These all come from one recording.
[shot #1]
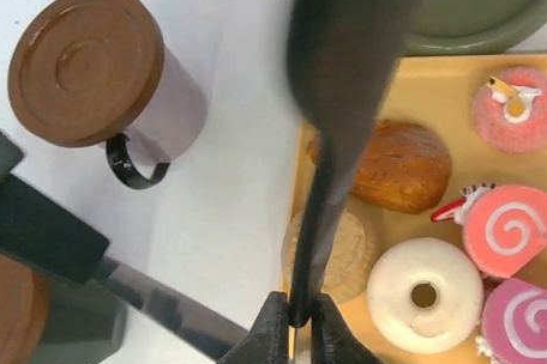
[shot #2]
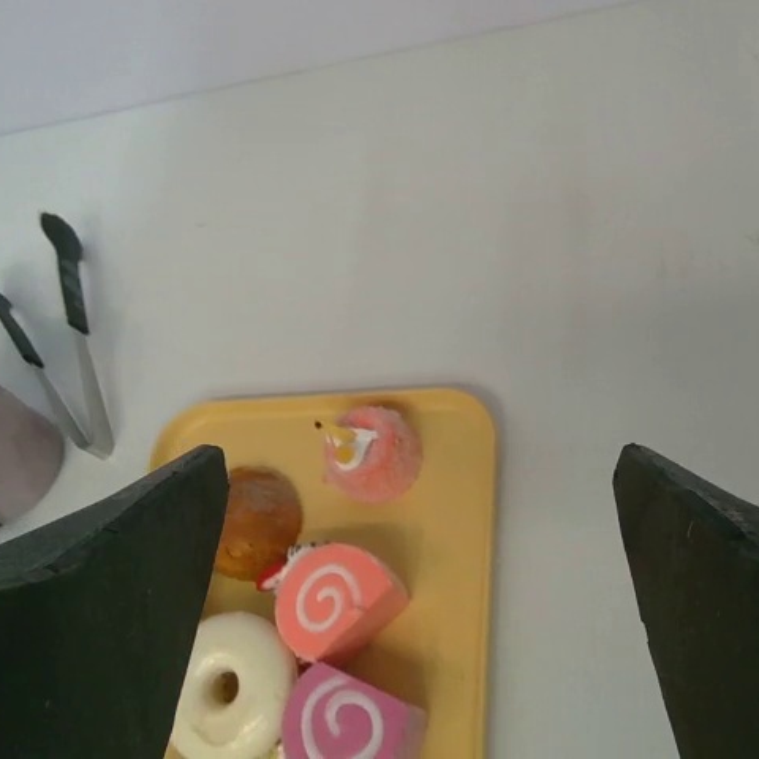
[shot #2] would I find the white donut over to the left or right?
left
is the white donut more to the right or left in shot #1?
right
